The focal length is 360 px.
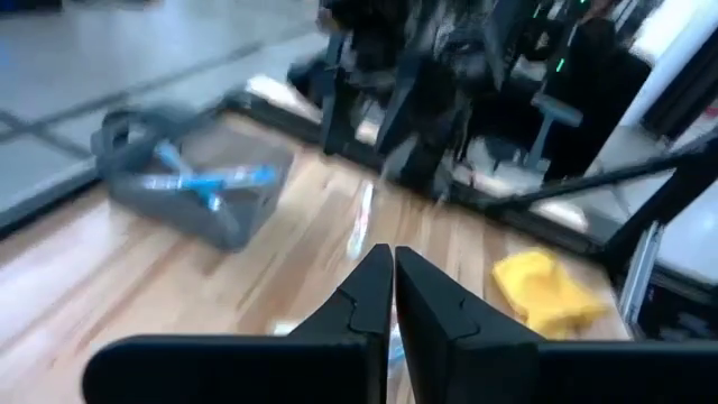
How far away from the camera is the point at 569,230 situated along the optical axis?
665 millimetres

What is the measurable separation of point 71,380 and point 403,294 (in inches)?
12.70

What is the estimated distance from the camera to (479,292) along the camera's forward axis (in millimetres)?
491

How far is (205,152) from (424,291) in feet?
1.718

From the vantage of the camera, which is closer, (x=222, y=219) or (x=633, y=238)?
(x=222, y=219)

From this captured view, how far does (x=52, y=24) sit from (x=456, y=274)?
3.458 m

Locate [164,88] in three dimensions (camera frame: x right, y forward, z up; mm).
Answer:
(-1307, 2394, 776)

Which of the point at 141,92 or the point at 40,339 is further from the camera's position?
the point at 141,92

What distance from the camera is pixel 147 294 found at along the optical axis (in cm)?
35.0

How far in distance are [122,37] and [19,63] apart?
83.3cm

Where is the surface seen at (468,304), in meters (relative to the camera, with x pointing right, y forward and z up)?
(0.021, 0.070, -0.019)

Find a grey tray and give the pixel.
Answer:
(192, 192)

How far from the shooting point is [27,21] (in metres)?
2.511

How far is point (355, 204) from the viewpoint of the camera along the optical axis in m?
0.562

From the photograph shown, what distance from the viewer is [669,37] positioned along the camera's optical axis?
3.921 metres

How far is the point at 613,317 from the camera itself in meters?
0.536

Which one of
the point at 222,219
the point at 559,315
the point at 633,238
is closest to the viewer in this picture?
the point at 222,219

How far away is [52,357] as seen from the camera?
0.940 feet
